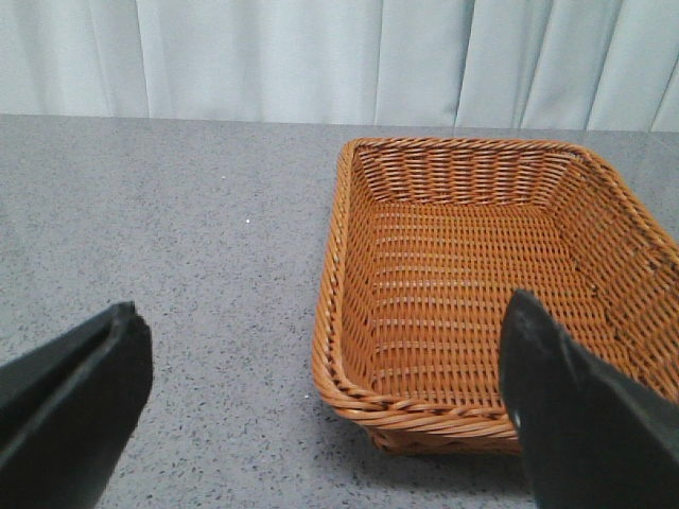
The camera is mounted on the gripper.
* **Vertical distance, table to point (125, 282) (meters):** 0.000
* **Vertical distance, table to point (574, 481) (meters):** 0.186
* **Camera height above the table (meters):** 0.261
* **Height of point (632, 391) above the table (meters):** 0.204
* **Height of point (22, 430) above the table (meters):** 0.202
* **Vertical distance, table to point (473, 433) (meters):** 0.064
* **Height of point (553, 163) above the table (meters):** 0.054
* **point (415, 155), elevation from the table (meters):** 0.056
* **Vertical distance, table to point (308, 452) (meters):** 0.000
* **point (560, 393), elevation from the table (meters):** 0.195
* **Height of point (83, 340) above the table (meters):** 0.202
